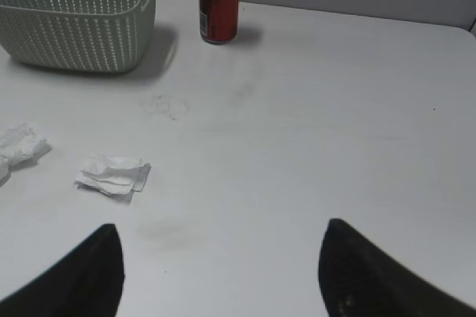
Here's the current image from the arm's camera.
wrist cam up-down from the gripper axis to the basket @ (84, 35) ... 4.1cm up.
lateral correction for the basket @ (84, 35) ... 12.6cm left.
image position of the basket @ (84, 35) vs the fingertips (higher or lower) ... Higher.
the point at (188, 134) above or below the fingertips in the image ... Above.
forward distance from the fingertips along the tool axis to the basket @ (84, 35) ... 29.0cm.
